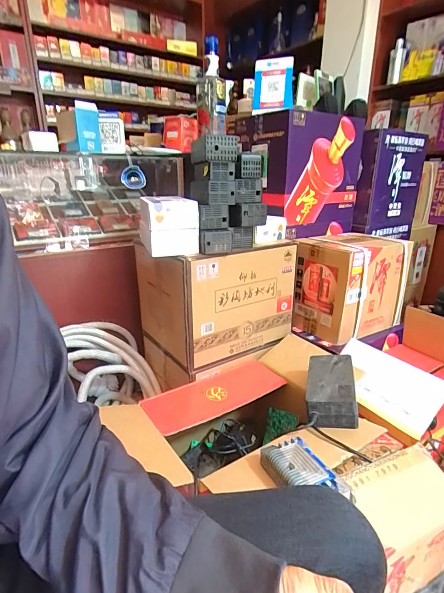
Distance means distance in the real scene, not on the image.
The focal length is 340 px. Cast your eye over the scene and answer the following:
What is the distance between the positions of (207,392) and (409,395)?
48.3 centimetres

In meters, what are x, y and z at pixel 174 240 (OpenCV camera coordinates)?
(-0.113, -0.136, 0.821)

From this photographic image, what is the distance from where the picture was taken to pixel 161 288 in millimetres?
956

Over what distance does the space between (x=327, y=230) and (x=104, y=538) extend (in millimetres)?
1105

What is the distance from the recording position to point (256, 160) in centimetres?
82.4

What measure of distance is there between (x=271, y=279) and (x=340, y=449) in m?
0.49

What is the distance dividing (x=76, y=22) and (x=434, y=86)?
1846 mm

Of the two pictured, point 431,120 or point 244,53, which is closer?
point 431,120

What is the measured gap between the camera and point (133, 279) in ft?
3.76

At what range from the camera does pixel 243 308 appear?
0.97 m

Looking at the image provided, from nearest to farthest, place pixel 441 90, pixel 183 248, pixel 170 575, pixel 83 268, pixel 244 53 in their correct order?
pixel 170 575, pixel 183 248, pixel 83 268, pixel 441 90, pixel 244 53

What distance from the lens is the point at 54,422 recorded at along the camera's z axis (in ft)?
0.97

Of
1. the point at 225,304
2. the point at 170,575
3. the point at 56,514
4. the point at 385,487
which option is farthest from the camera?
the point at 225,304

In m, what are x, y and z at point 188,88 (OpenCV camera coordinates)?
(-0.194, -1.200, 1.965)

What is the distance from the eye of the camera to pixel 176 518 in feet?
0.89

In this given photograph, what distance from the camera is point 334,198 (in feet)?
3.83

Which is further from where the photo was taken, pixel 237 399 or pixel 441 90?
pixel 441 90

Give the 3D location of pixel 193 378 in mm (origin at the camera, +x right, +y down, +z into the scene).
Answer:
(-78, 221, 920)

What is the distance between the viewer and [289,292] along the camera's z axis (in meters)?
1.05

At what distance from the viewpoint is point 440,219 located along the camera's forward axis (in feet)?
5.29

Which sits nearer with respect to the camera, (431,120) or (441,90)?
(441,90)

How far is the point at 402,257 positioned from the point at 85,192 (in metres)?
1.11

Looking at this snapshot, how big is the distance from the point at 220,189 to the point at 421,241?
1209 mm
